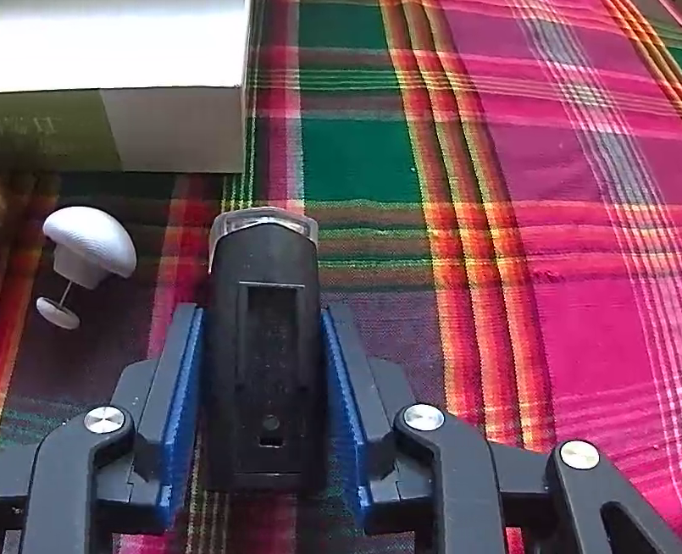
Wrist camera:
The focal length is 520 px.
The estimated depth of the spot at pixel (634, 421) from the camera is 5.1 in.
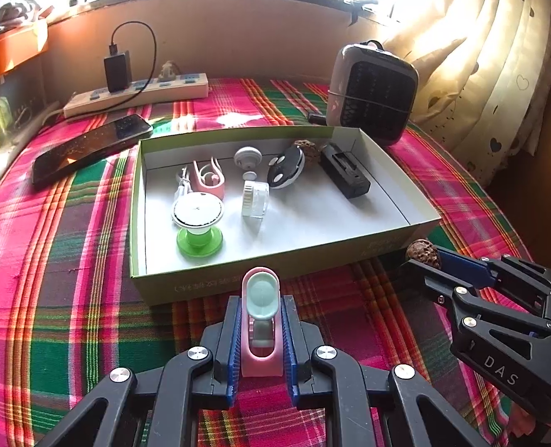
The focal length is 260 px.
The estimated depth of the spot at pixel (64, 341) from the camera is 4.3 in.
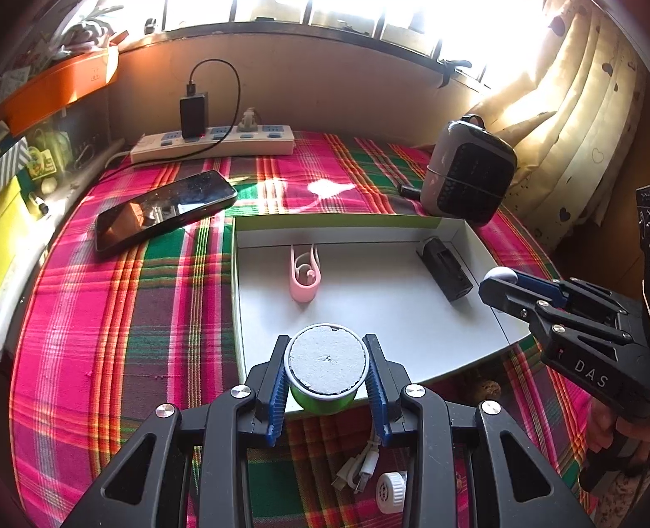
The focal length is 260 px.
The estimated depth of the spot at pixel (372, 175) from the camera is 14.3 in.
